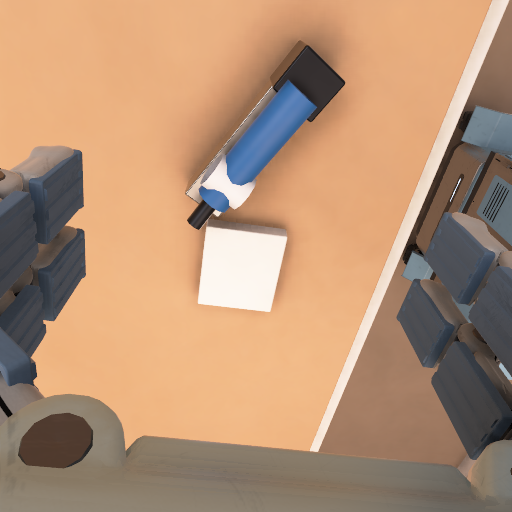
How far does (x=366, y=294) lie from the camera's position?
1.533ft

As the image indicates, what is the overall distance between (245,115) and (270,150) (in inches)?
1.83

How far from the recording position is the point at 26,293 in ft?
0.36

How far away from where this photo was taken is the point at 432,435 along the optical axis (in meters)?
1.96

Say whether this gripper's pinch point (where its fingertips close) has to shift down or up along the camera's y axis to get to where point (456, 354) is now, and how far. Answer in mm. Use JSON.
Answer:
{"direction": "down", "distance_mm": 34}

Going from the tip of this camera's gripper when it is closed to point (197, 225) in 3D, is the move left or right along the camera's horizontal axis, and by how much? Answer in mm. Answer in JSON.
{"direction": "left", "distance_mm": 50}

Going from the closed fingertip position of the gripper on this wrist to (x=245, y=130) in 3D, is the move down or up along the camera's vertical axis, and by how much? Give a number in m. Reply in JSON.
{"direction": "up", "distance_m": 0.098}

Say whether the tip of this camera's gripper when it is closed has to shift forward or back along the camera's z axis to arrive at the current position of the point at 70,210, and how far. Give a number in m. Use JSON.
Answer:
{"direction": "back", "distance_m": 0.022}

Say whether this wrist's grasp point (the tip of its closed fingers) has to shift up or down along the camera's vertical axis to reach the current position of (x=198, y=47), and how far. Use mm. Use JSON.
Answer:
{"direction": "up", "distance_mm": 163}

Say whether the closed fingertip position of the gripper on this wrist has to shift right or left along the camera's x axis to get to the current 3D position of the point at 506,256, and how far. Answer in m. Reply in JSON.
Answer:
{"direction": "right", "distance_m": 0.070}

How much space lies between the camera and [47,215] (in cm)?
11.2

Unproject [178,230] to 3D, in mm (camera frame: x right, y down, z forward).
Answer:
(-78, -26, 421)

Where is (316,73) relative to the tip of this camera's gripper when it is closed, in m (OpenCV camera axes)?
(0.043, -0.127, 0.152)

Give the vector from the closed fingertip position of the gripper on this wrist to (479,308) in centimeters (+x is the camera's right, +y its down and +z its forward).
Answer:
(6.3, 1.9, -3.0)

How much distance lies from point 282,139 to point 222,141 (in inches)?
2.74

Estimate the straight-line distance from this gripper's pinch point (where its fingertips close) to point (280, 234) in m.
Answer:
0.26

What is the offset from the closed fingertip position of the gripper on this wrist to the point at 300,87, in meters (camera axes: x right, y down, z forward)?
(0.032, -0.119, 0.157)

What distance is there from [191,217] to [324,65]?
0.510ft

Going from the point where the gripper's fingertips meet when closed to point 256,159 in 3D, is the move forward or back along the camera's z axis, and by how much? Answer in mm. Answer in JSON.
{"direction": "forward", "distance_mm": 170}

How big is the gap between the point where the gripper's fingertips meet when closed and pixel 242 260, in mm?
271
